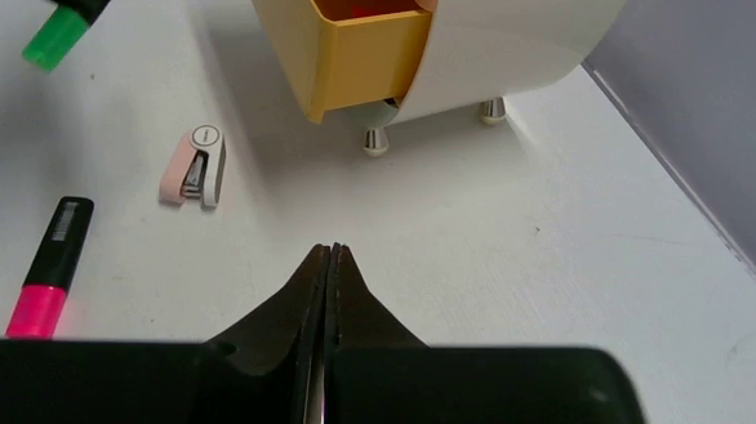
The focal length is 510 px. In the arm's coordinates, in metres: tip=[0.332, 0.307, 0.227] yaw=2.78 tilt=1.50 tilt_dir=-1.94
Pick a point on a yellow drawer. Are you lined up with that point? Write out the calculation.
Yellow drawer: pixel (347, 32)
Going straight down, the gripper lands at: (289, 417)
Error right in the picture ≈ 0.007 m
Error up in the picture ≈ 0.159 m
Picture right, in the arm's axes = (cos(yaw), sin(yaw)) = (cos(2.78), sin(2.78)) = (-0.935, 0.354)
Picture up, in the arm's axes = (-sin(yaw), cos(yaw)) = (-0.354, -0.935)
Move = error right × picture right + error up × picture up = 0.007 × (-0.935, 0.354) + 0.159 × (-0.354, -0.935) = (-0.063, -0.146) m
New position = tip + move = (0.332, 0.307) + (-0.063, -0.146) = (0.269, 0.161) m
Distance to move = √((-0.063)² + (-0.146)²) = 0.159 m
Lined up (within 0.02 m)? 0.159 ≥ 0.02, so no
